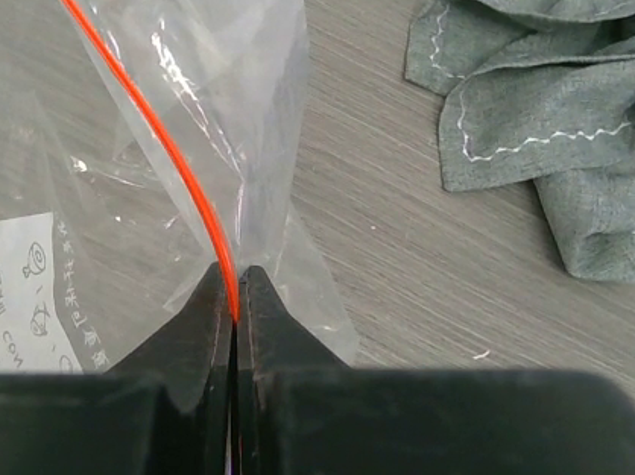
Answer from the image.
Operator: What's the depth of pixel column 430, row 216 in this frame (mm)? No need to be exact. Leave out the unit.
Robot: 402
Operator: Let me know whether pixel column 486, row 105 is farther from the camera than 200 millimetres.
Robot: yes
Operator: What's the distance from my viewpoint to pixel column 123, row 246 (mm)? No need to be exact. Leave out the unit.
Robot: 326
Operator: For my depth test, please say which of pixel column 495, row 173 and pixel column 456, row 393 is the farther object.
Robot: pixel column 495, row 173
